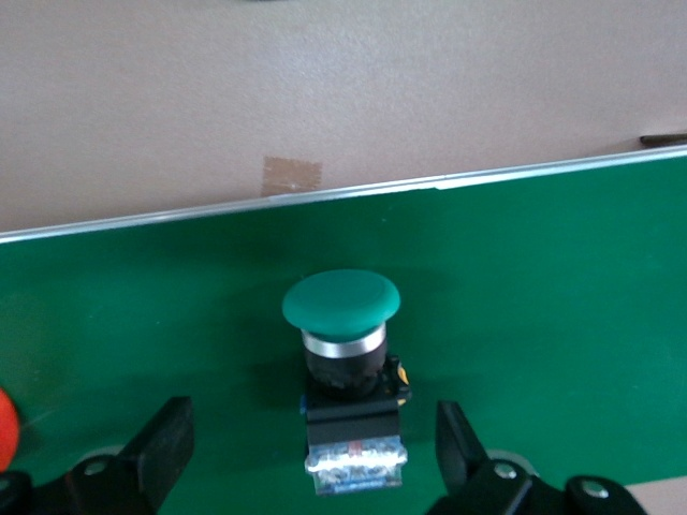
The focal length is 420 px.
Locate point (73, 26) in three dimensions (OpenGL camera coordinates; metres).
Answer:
(-0.123, 0.105, -0.186)

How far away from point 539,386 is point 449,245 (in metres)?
0.075

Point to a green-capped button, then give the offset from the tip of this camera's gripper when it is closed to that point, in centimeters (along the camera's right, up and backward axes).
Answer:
(340, 304), offset (0.9, 4.5, 2.3)

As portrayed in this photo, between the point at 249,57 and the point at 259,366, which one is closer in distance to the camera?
the point at 259,366

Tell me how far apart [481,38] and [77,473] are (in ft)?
0.755

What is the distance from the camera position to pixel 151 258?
147 millimetres

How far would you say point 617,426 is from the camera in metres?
0.180

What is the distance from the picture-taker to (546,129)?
0.703ft

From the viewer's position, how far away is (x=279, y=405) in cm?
16.7

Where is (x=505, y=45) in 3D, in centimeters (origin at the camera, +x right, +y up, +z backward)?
(7.8, 10.5, -20.2)

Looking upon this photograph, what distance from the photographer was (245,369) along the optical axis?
161mm

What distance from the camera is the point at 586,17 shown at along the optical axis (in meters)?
0.201

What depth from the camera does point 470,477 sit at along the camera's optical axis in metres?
0.111

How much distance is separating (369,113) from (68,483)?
184mm

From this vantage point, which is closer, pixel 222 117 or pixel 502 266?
pixel 502 266

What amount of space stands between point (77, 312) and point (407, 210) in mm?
125

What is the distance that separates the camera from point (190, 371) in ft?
0.524
